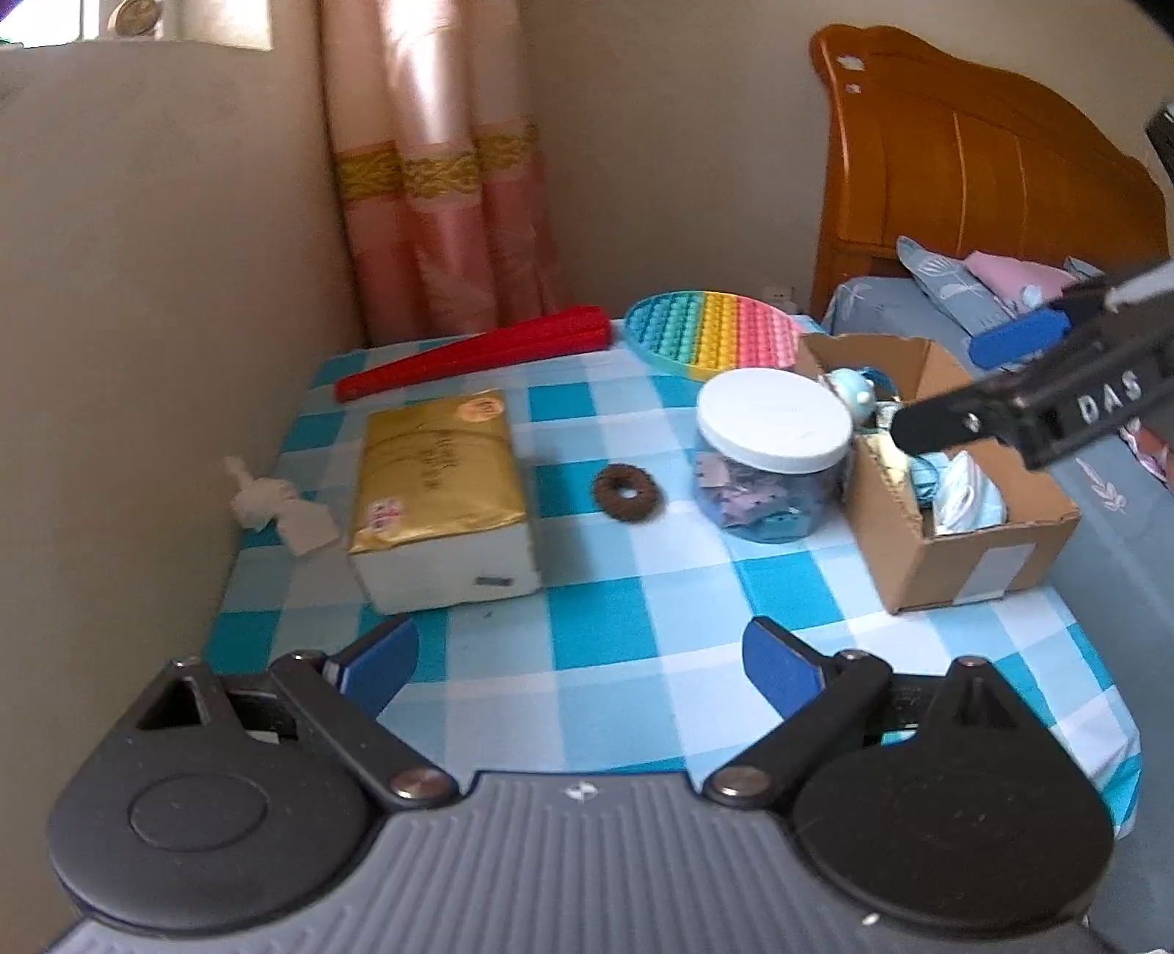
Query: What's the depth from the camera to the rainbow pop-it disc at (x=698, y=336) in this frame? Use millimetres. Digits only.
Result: 530
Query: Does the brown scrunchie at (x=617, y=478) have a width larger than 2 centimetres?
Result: Yep
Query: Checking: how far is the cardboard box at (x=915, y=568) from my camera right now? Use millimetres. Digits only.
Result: 252
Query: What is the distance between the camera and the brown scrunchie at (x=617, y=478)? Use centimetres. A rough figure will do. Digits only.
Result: 37
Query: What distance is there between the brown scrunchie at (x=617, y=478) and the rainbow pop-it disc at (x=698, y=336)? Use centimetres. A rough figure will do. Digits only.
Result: 24
